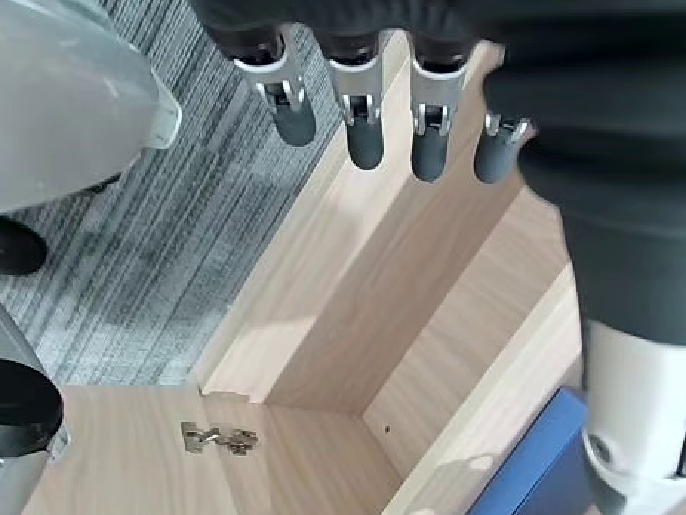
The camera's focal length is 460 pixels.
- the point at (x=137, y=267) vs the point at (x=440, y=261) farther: the point at (x=440, y=261)
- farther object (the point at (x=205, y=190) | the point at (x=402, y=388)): the point at (x=402, y=388)
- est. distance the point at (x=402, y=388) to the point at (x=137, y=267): 0.46 metres
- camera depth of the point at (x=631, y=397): 0.06 metres
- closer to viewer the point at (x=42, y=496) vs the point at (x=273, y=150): the point at (x=42, y=496)
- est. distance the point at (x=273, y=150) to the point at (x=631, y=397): 0.61 metres
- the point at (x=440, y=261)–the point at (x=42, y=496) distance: 0.58 metres
